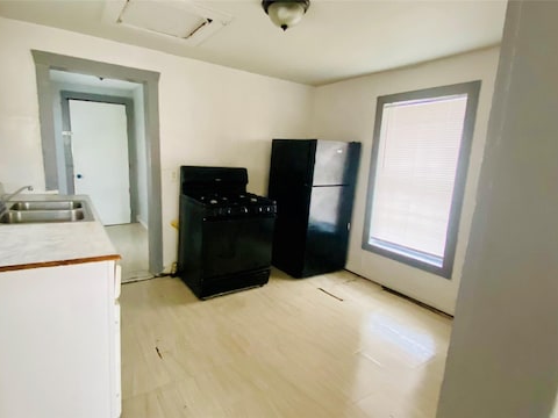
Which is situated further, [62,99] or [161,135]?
[62,99]

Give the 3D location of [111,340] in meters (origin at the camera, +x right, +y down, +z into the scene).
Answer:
(-0.76, 0.59, 1.31)

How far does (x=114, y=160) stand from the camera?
472 centimetres

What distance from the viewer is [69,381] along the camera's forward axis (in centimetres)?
125

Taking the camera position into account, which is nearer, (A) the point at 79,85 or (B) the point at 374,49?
(B) the point at 374,49

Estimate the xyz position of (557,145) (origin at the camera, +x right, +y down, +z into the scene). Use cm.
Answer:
(44, -10, 54)

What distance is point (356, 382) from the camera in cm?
198

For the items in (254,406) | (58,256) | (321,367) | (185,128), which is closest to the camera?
(58,256)

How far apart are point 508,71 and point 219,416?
1.83 m

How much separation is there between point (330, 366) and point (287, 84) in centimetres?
315

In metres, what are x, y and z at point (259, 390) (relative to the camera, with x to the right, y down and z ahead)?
(-0.12, 1.07, 1.81)

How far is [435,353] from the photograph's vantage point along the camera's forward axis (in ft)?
7.79

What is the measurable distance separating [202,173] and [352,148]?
1683 mm

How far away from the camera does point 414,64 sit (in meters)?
3.00

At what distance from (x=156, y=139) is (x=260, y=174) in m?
1.35

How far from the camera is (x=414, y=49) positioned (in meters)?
2.60

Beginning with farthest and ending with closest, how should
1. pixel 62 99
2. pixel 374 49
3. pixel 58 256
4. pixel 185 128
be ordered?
1. pixel 62 99
2. pixel 185 128
3. pixel 374 49
4. pixel 58 256

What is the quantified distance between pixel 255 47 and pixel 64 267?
89.7 inches

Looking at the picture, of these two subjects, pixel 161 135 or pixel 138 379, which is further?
pixel 161 135

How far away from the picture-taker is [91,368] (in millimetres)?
1287

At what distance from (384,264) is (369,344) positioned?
1.20m

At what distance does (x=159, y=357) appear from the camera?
6.54ft

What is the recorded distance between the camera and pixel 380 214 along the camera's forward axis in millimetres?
3470
